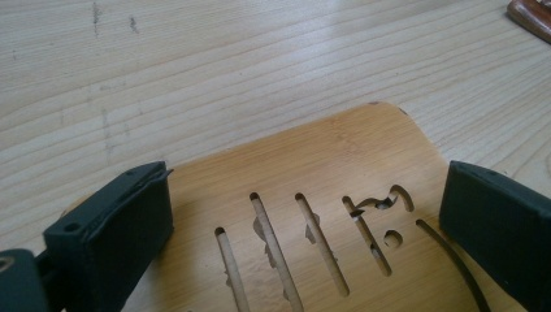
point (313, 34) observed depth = 0.16 m.
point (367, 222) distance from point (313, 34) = 0.11 m.
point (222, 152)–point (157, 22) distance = 0.11 m.
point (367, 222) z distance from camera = 0.10 m.
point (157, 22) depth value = 0.17 m.
